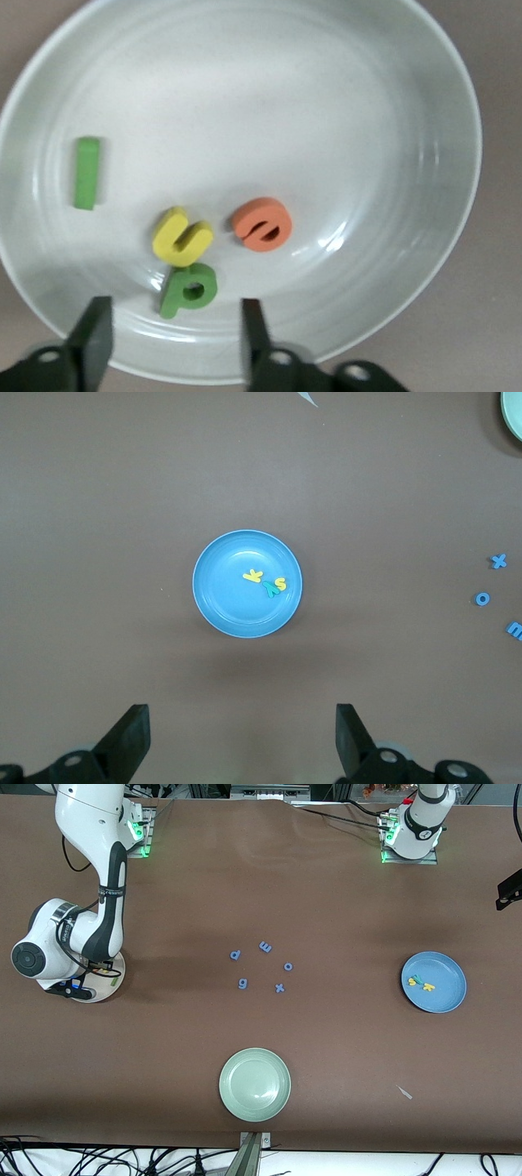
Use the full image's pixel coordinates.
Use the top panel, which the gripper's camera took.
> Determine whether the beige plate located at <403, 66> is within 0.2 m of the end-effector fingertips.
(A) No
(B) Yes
B
